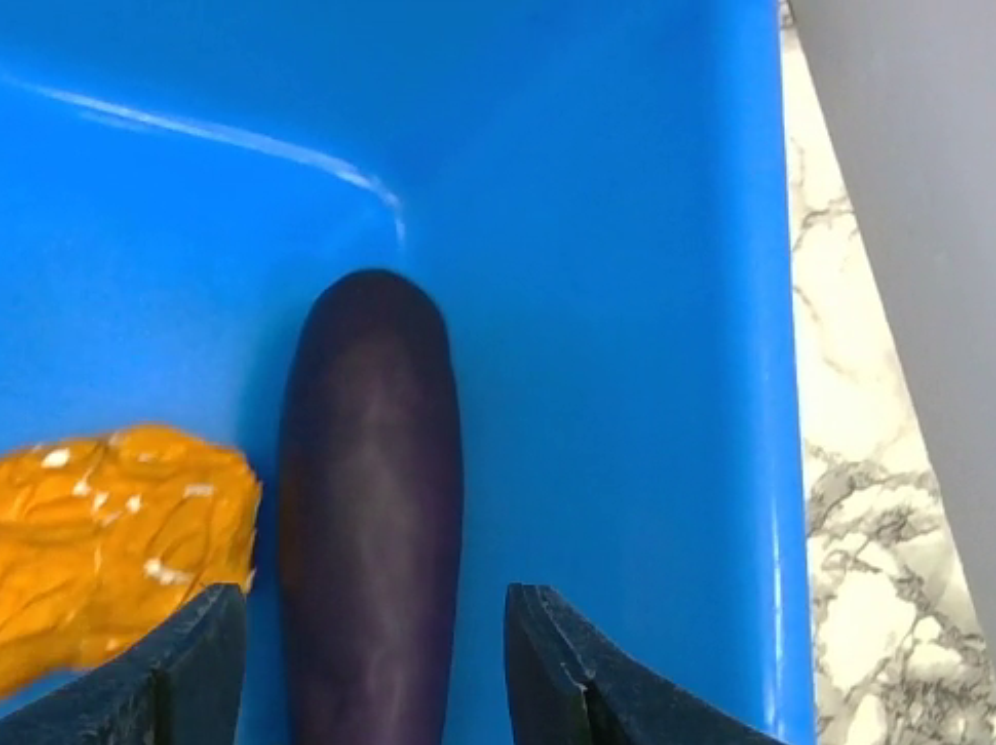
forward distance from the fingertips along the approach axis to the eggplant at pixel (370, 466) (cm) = 7
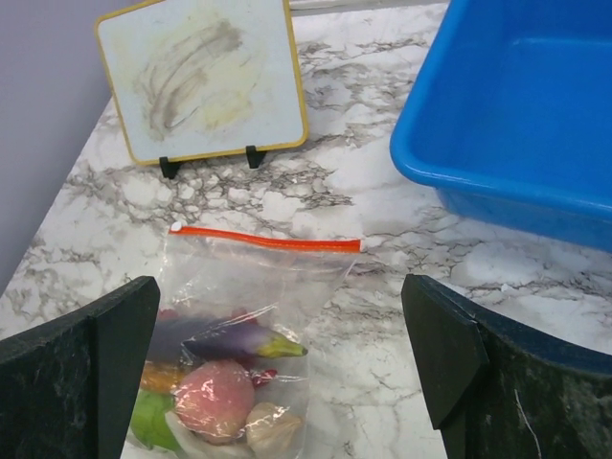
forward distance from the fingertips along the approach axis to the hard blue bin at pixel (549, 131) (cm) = 28
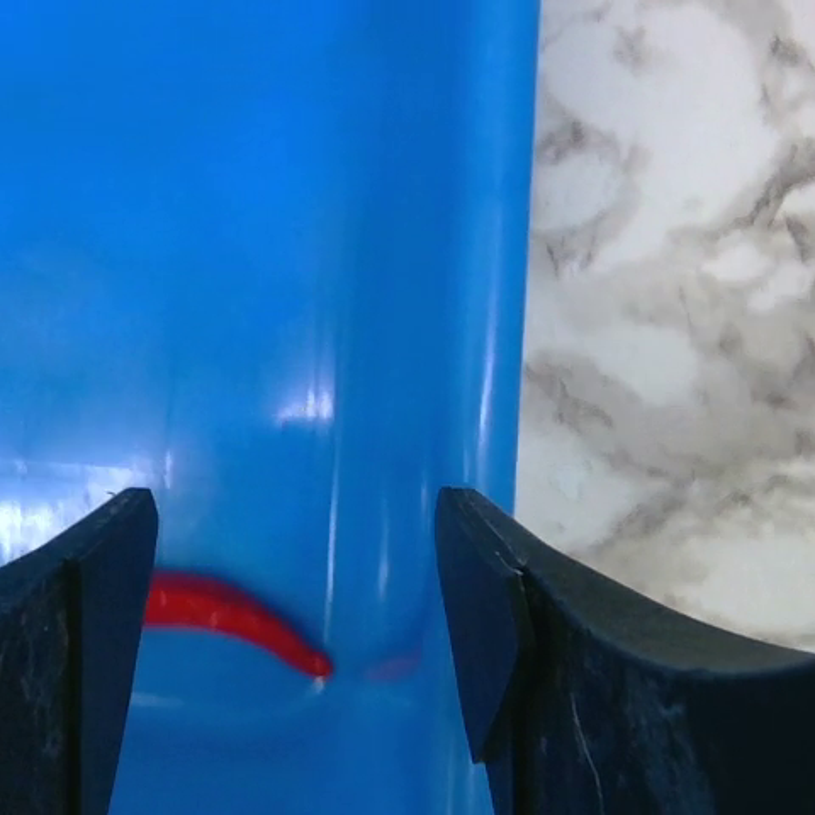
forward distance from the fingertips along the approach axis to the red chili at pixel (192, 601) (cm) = 3
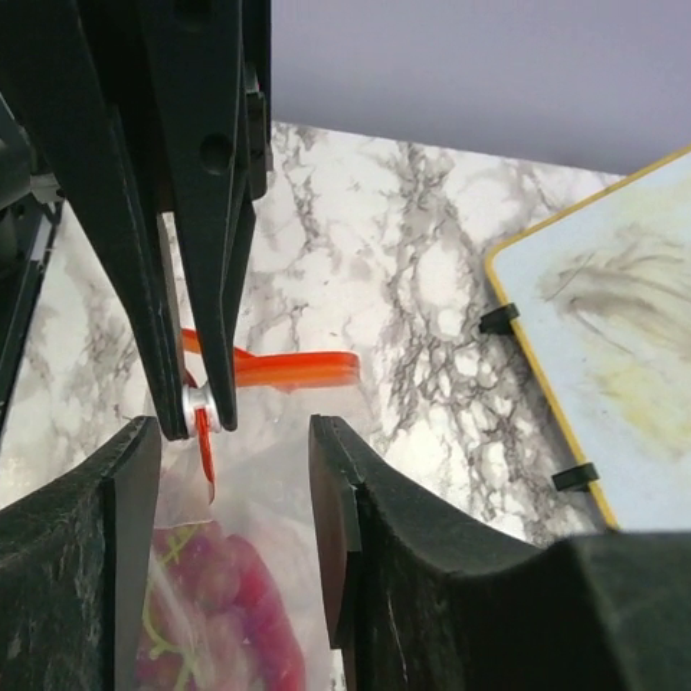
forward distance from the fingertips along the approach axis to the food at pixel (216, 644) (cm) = 2
